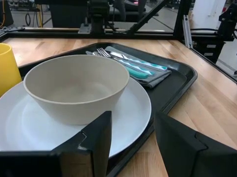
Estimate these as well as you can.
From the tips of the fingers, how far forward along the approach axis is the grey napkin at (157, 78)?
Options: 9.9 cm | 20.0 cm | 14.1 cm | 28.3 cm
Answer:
28.3 cm
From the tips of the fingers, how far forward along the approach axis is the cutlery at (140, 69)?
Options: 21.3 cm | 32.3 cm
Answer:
32.3 cm
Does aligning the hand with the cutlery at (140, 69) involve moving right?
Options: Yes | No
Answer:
Yes
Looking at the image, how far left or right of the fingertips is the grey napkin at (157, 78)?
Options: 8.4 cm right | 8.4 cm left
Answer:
8.4 cm right
